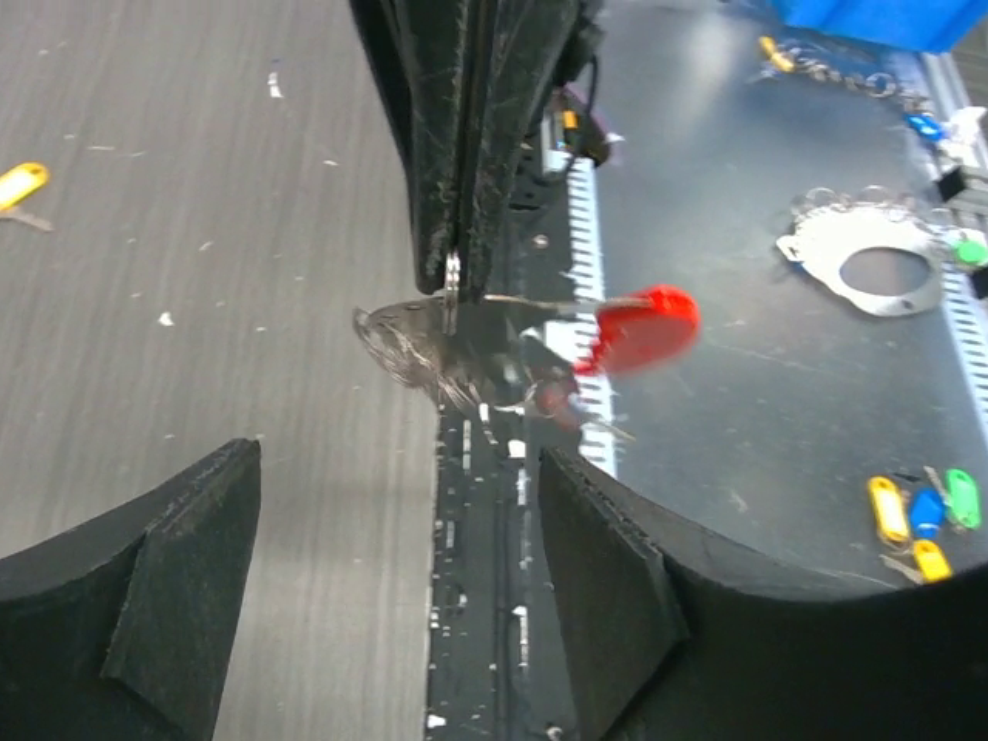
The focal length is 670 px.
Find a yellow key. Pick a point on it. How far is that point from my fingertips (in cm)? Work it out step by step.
Where the fingertips would meet: at (396, 454), depth ~ 14.9 cm
Yellow key: at (886, 500), depth ~ 49.2 cm
Forward = object depth - fingertip depth = 49.2 - 14.9 = 34.3 cm
Right of the fingertips ~ 36.0 cm
Down from the fingertips ~ 7.6 cm
Straight-line distance = sqrt(forward**2 + right**2 + down**2) = sqrt(34.3**2 + 36.0**2 + 7.6**2) = 50.3 cm
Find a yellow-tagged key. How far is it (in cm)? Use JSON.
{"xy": [23, 178], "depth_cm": 46.7}
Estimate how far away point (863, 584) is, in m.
0.467
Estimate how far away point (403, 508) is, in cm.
42.9
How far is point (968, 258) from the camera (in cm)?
62.2
